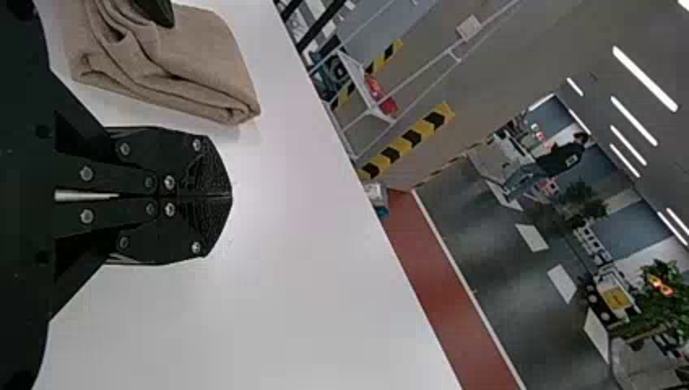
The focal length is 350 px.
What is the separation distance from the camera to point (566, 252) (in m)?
8.924

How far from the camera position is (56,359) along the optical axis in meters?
0.214

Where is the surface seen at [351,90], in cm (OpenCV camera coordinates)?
(1.5, -78.1, 266.7)

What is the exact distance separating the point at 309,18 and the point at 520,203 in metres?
6.453

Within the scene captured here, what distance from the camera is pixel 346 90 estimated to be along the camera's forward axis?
106.08 inches

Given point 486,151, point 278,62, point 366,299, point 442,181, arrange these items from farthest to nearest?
1. point 486,151
2. point 442,181
3. point 278,62
4. point 366,299

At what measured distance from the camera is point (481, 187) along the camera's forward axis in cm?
597.3

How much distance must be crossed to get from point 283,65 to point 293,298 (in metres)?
0.499

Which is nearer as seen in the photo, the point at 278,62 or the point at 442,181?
the point at 278,62

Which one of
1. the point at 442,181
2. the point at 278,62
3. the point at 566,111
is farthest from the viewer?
the point at 566,111

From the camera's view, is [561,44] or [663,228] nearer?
[561,44]

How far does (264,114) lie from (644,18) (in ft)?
9.112

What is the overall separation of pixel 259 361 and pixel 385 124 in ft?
7.402

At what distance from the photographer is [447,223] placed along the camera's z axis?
3581 mm

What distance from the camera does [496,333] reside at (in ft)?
9.404

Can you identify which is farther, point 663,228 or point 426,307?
point 663,228

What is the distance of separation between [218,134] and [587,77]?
8831 mm

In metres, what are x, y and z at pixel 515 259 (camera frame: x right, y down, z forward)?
(2.316, 0.916, 4.897)

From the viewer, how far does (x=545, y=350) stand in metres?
3.554

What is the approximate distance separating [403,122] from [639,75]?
4.768 meters

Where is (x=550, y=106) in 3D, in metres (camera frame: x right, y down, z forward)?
(5.535, -2.408, 9.684)

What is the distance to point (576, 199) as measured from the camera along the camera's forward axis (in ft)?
36.900

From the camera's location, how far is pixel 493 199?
20.133 ft
